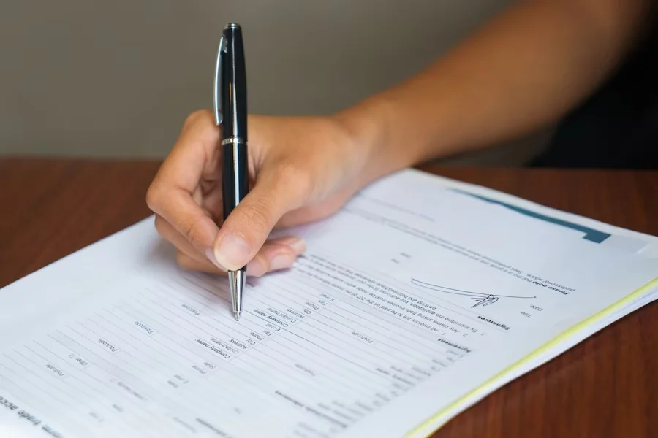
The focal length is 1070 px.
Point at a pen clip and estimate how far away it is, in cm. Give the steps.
Pixel: (218, 80)
Edge pixels: (217, 124), (222, 33)
Span in pixels = sqrt((222 - 217)^2 + (124 - 33)^2) = 91 px
Actual span: about 4.2 cm
Depth = focal length * actual span / span in pixels = 1070 * 4.2 / 91 = 49.4 cm
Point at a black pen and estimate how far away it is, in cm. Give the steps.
Pixel: (232, 134)
Edge pixels: (232, 22), (238, 318)
Span in pixels = sqrt((238 - 232)^2 + (318 - 22)^2) = 296 px
Actual span: about 13.1 cm
Depth = focal length * actual span / span in pixels = 1070 * 13.1 / 296 = 47.4 cm
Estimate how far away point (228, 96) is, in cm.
47.8
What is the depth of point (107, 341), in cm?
42.0
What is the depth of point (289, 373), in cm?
39.9
